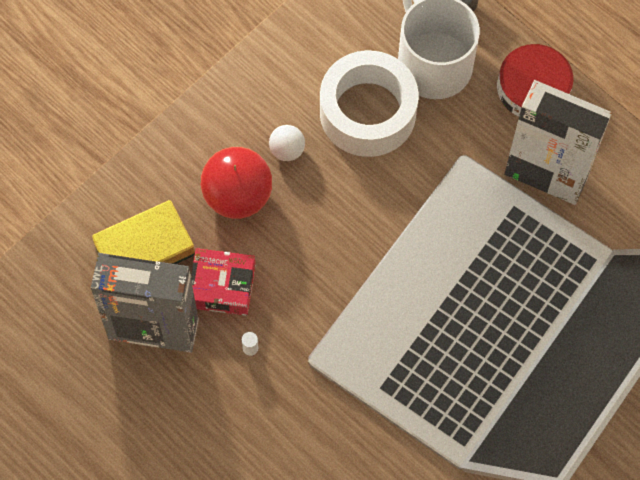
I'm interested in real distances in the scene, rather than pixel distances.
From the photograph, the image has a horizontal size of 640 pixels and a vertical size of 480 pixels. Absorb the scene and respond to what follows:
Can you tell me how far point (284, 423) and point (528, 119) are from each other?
0.418 meters

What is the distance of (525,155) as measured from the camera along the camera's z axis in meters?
1.943

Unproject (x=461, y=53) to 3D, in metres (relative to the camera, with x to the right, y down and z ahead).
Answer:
(0.165, -0.218, 2.064)

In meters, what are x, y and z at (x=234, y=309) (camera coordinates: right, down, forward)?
(-0.094, 0.076, 1.934)

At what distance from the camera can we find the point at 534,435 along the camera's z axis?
180.7cm

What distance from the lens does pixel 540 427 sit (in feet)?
5.936

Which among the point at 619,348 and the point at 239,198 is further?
the point at 239,198

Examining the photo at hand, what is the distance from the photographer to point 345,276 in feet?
6.453

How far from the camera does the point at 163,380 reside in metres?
1.922

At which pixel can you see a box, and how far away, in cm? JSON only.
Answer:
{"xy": [556, 142], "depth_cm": 188.2}

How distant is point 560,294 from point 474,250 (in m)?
0.107

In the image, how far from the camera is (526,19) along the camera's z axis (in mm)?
2858

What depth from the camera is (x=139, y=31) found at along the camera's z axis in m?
2.846

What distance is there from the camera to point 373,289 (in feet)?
6.394

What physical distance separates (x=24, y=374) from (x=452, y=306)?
47.4 centimetres

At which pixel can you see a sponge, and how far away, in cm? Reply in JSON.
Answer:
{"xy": [148, 237], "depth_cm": 195.2}

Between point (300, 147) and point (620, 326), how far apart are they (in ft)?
1.369

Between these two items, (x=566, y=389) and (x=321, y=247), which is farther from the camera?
(x=321, y=247)
